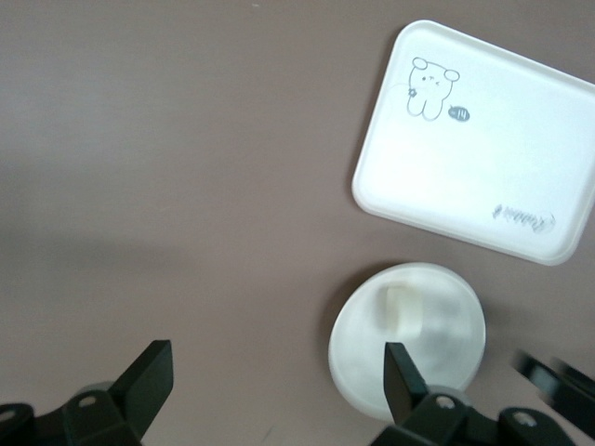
- Would the hand remain short of the tray at (478,155) following a 62 cm forward move along its axis? (yes/no)
- No.
- Move the end effector until it points at the tray at (478,155) — how far in each direction, sideways and vertical?
- 22.4 cm to the right, then 12.4 cm up.
